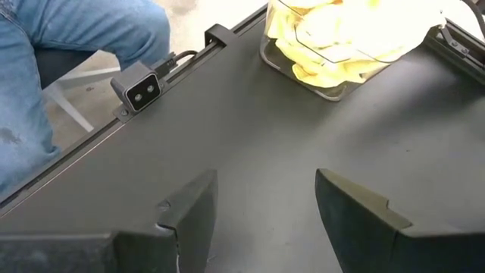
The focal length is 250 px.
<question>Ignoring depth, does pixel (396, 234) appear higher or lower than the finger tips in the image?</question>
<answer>lower</answer>
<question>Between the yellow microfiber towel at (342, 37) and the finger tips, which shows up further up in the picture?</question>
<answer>the yellow microfiber towel at (342, 37)</answer>
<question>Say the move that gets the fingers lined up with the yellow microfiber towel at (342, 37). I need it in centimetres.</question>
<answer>9.8 cm to the right, 6.6 cm up</answer>
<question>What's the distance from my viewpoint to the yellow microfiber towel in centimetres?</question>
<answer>approx. 26.8 cm</answer>
